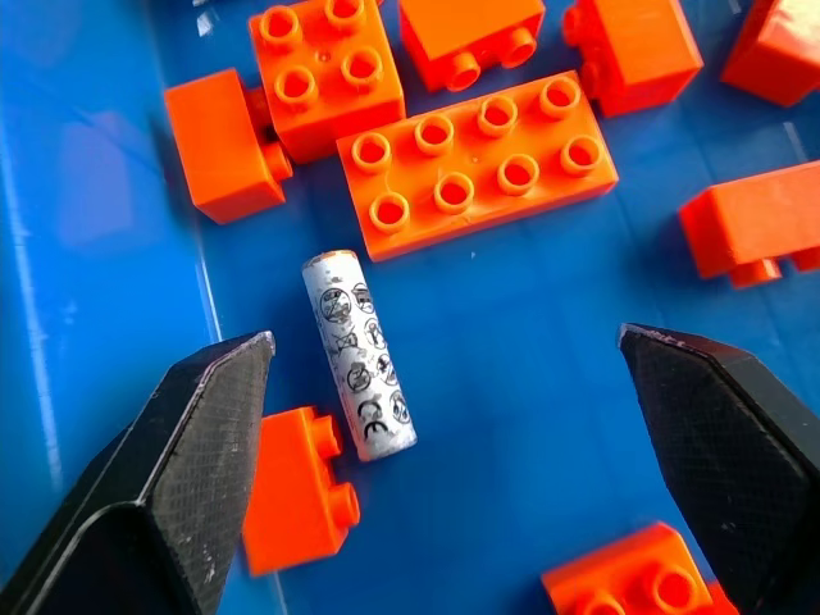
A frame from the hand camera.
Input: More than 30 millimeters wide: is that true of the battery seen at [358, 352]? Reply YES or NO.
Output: NO
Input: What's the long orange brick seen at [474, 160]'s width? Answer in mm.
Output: around 30 millimeters
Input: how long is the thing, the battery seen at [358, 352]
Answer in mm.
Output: around 46 millimeters
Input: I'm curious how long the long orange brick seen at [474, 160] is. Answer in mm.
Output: around 61 millimeters
